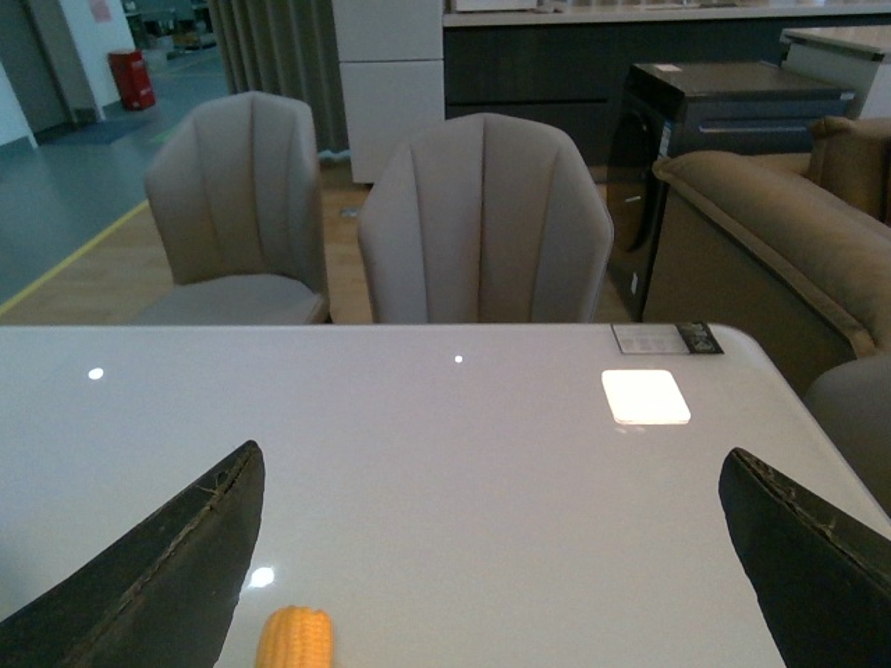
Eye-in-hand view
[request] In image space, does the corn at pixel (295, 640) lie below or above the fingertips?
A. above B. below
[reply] B.
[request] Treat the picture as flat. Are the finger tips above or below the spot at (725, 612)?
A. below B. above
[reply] B.
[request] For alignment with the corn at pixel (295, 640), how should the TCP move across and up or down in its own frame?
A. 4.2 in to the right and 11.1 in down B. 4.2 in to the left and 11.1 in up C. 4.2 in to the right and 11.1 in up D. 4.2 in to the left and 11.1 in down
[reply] D.
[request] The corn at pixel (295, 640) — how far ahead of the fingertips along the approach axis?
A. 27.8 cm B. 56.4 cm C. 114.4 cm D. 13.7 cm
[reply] D.
